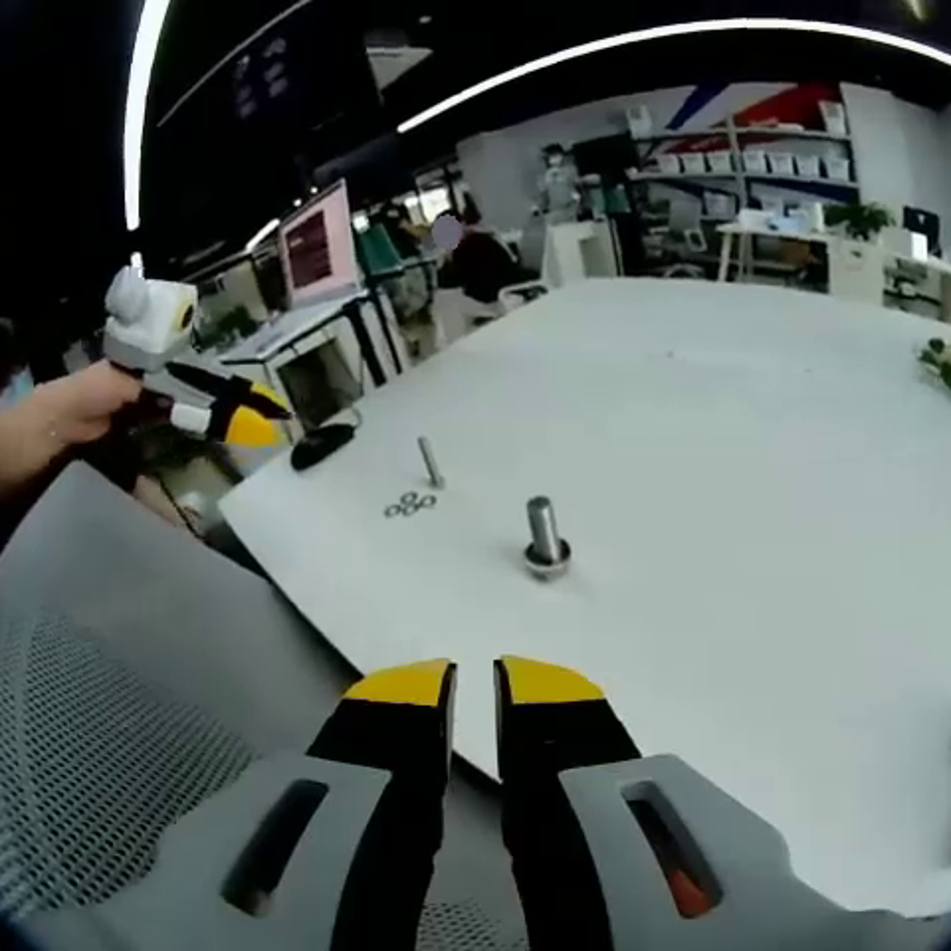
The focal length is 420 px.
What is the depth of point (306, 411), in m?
2.50
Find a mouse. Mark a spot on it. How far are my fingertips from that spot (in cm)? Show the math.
Where the fingertips would meet: pixel (493, 644), depth ≈ 12.8 cm
Mouse: pixel (331, 436), depth ≈ 63.4 cm
Ahead = object depth − fingertip depth = 63.4 − 12.8 = 50.6 cm
Right of the fingertips ≈ -21.0 cm
Down from the fingertips ≈ -11.3 cm
Total distance = √(ahead² + right² + down²) = √(50.6² + (-21.0)² + (-11.3)²) = 55.9 cm
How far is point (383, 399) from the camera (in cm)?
75.3
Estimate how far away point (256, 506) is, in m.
0.56
